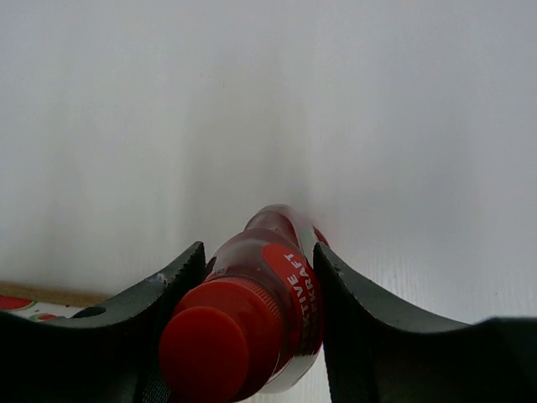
Is the red bottle at 243,335 less than 10 cm from the gripper's fingertips?
yes
